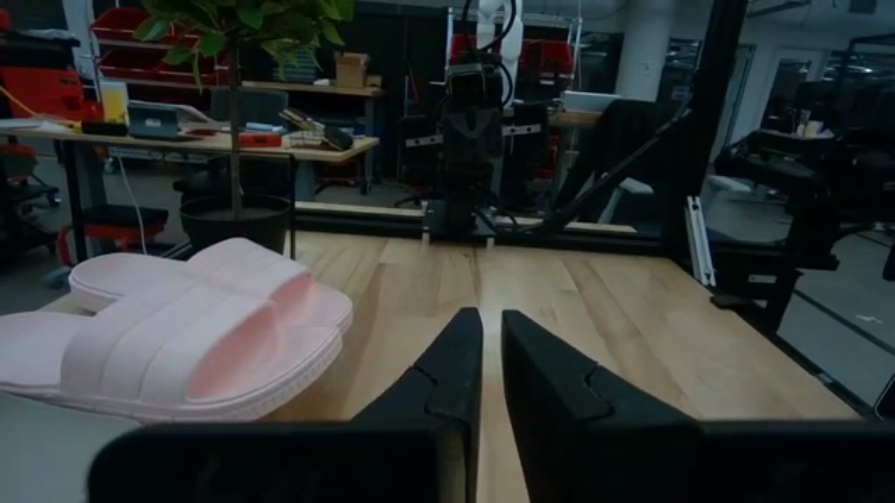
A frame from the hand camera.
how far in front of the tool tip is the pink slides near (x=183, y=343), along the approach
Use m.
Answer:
~0.121 metres
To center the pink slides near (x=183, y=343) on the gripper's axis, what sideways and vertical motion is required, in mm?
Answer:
left by 158 millimetres and down by 75 millimetres
